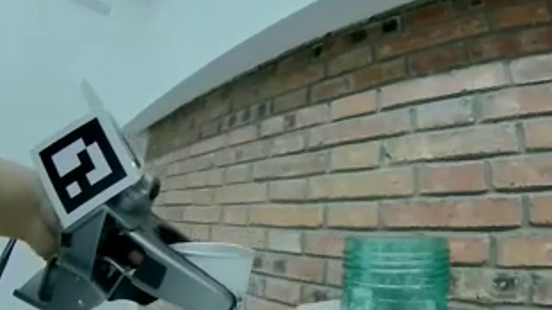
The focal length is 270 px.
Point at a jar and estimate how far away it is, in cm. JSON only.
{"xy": [397, 280], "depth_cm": 12.7}
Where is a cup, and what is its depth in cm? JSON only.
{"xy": [232, 262], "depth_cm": 19.8}
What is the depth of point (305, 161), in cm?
59.8
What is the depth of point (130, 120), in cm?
100.4
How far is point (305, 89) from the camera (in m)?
0.63
